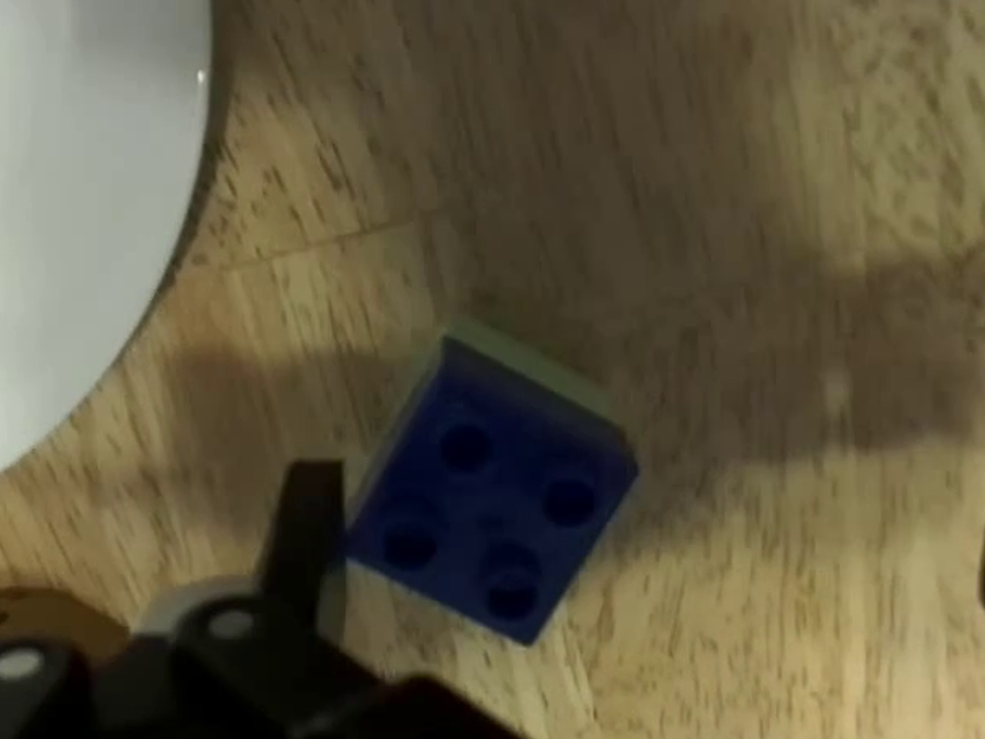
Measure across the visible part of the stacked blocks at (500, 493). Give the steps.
Real size ≈ 3.3 cm
Edges: (393, 430), (592, 548)
Size in the image = sqrt((592 - 393)^2 + (548 - 430)^2) = 231 px
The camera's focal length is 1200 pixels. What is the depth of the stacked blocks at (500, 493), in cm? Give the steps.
Distance = focal length * real size / size in the image = 1200 * 3.3 / 231 = 17.1 cm
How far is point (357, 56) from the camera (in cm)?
19.4
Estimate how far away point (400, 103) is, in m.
0.195
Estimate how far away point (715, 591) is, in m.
0.215
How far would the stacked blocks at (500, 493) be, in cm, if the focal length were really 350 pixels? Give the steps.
Distance = focal length * real size / size in the image = 350 * 3.3 / 231 = 5.0 cm
